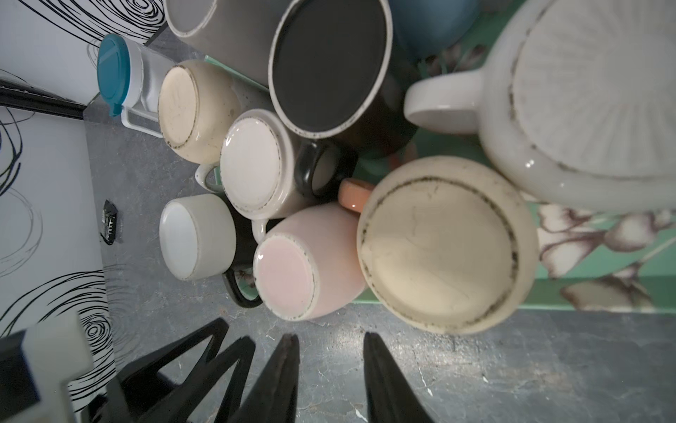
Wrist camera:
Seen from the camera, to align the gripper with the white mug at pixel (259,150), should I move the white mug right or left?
Right
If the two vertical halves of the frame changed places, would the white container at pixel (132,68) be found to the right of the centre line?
Yes
